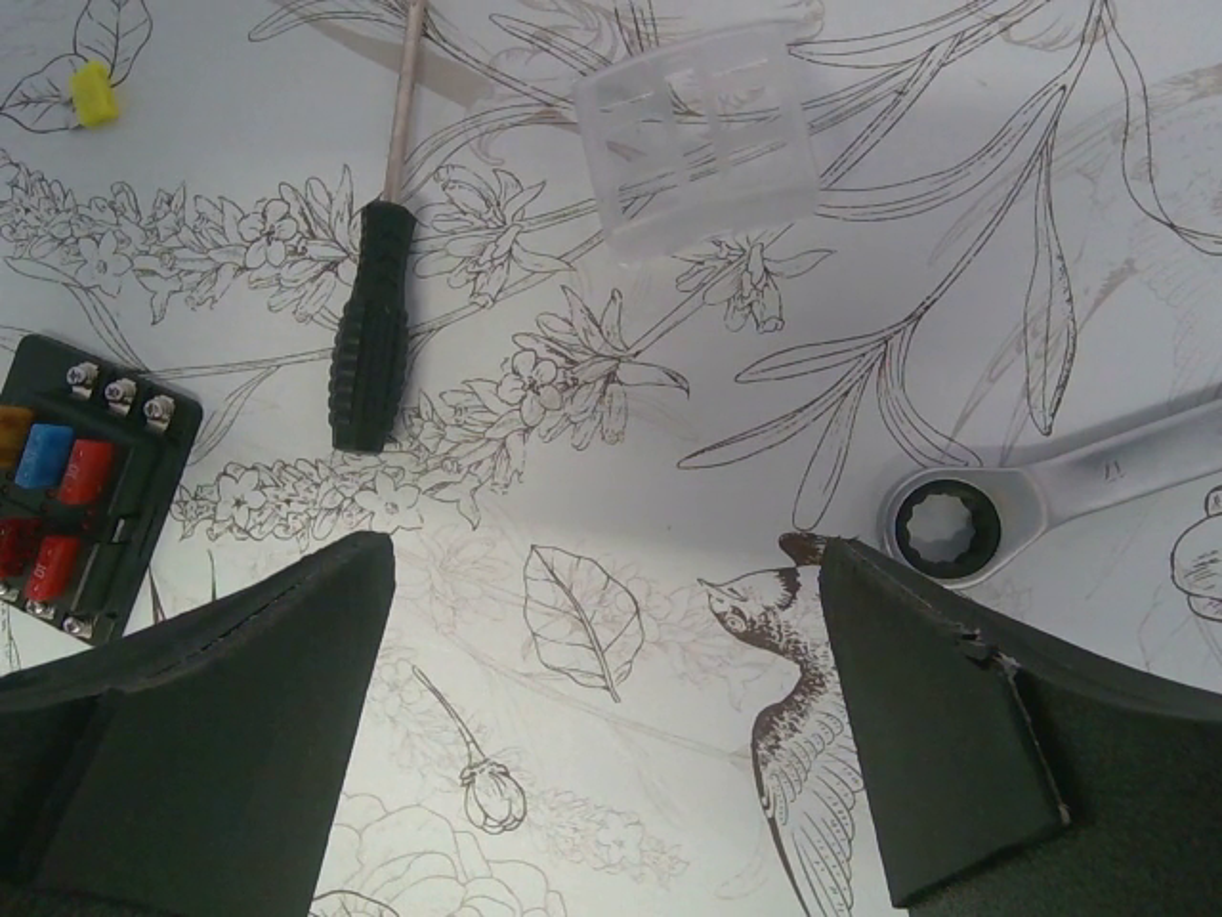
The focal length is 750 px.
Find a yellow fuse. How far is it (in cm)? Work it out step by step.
Pixel: (90, 90)
Endpoints: (85, 66), (100, 124)
Apparent size = sqrt((100 - 85)**2 + (124 - 66)**2) = 60 px
Physical size ~ 2.1 cm
Depth = focal length * physical size / apparent size = 750 * 2.1 / 60 = 26.2 cm
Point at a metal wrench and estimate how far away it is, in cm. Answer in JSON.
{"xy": [1016, 505], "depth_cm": 19.2}
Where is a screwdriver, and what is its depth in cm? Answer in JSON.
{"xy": [371, 335], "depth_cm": 21.5}
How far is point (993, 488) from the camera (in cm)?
19.3
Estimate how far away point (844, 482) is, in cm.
20.8
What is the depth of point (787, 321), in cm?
21.2
